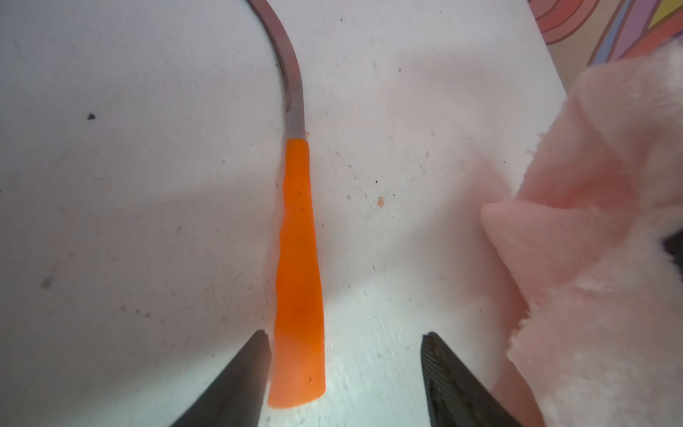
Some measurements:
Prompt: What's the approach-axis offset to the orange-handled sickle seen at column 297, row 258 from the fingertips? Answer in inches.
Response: 2.1 inches

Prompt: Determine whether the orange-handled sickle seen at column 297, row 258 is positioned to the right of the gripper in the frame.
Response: nope

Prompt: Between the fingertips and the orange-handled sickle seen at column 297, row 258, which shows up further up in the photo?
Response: the orange-handled sickle seen at column 297, row 258

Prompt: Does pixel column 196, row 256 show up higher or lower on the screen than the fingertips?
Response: higher

